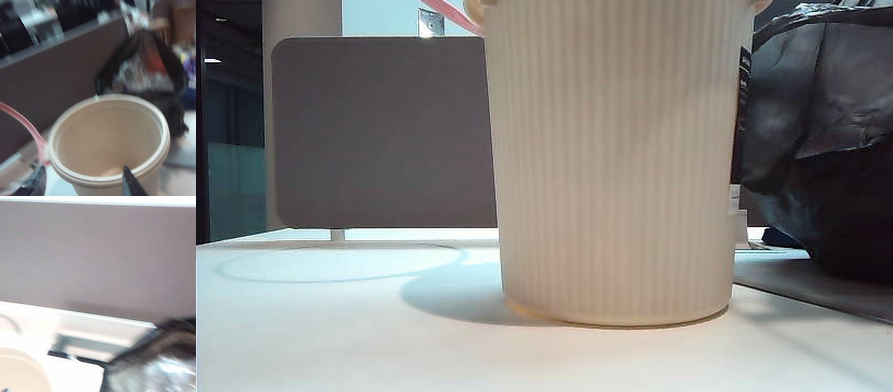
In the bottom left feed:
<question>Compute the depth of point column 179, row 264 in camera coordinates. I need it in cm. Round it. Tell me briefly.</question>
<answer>In this image, the depth of point column 179, row 264 is roughly 59 cm.</answer>
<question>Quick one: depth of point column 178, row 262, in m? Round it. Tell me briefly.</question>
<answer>From where the picture was taken, point column 178, row 262 is about 0.59 m away.</answer>
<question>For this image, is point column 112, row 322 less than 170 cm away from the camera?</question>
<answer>Yes</answer>
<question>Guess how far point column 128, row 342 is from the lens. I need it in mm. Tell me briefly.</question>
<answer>The depth of point column 128, row 342 is 740 mm.</answer>
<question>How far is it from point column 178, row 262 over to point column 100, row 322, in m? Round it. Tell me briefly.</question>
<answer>The real-world distance between point column 178, row 262 and point column 100, row 322 is approximately 0.26 m.</answer>
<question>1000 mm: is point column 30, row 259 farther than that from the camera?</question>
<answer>No</answer>
